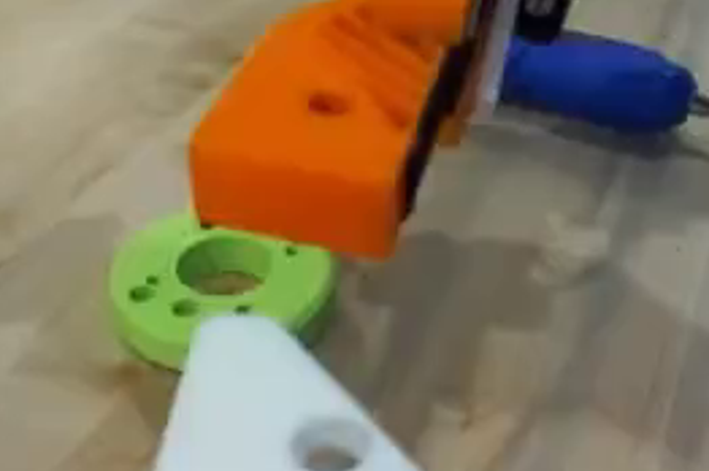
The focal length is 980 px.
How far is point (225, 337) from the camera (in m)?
0.149
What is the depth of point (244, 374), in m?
0.143
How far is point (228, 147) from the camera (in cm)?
17.3
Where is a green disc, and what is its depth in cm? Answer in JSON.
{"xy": [198, 274], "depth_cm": 40.9}
